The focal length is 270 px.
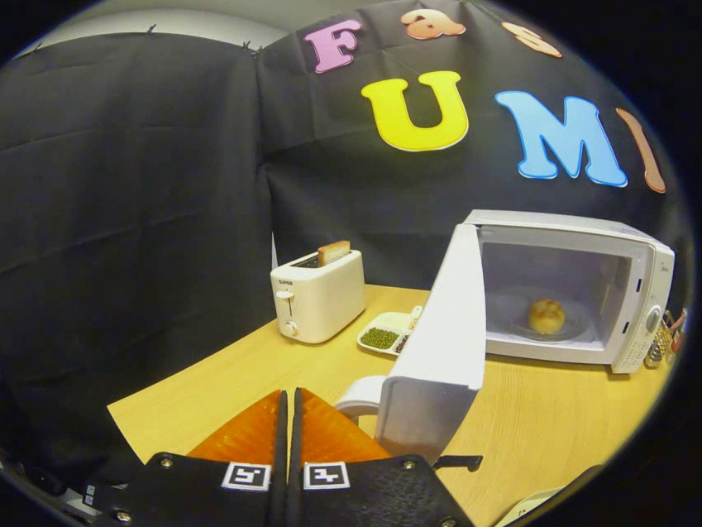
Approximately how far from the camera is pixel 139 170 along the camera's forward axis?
20.85 inches

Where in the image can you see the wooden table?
(555, 423)

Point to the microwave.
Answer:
(575, 287)

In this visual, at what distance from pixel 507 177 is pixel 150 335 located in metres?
1.08

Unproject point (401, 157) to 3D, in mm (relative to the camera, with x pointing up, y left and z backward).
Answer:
(338, -153, -701)

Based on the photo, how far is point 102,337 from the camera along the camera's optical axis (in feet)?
1.52

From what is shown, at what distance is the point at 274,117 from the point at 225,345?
0.95m

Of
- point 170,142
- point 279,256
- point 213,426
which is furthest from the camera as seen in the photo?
point 279,256

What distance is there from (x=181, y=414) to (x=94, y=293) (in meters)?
0.48

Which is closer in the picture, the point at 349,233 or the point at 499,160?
the point at 499,160

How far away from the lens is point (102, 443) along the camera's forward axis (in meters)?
0.38

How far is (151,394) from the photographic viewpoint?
0.31 meters

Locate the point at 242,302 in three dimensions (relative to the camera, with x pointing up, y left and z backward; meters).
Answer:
(-0.149, 0.363, -0.853)

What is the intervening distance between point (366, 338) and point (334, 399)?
0.541 ft

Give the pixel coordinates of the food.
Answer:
(547, 314)

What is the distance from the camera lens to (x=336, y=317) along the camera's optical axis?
0.51 meters

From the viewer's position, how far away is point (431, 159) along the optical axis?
666 millimetres

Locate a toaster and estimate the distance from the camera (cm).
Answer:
(316, 296), 45.1 cm

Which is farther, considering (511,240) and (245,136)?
(245,136)

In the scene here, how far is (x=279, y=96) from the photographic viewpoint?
79.7 centimetres

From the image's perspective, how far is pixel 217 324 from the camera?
2.547 feet
